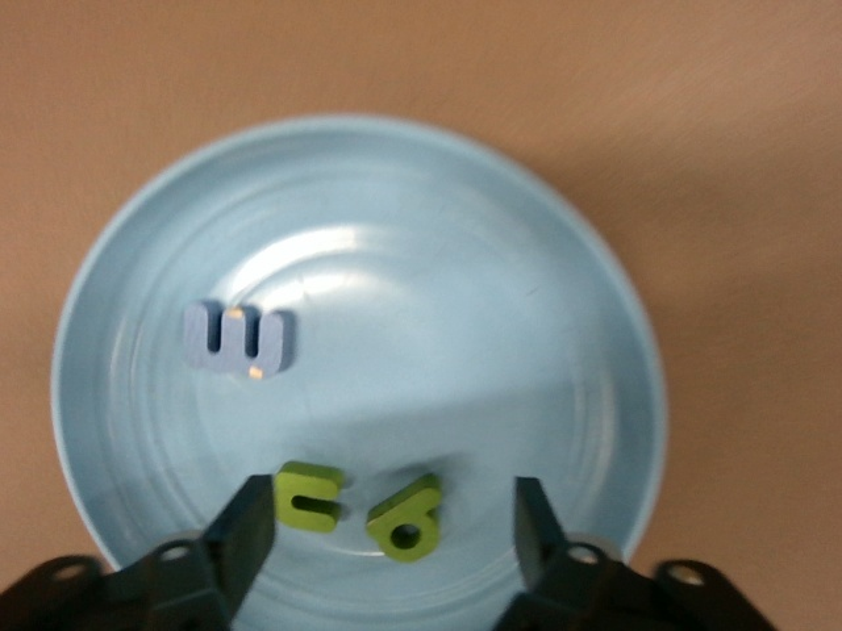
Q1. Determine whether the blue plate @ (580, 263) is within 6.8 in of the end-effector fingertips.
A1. Yep.

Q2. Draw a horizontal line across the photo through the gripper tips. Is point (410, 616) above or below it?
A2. Below.

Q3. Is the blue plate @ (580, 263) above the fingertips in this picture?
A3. Yep.

